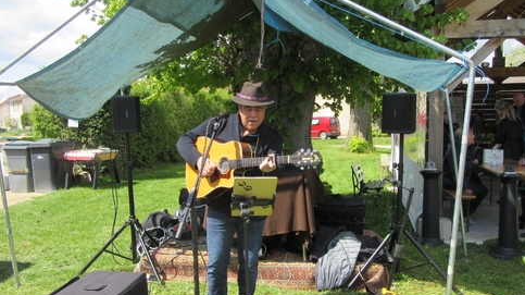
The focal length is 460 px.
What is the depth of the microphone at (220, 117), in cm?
346.1
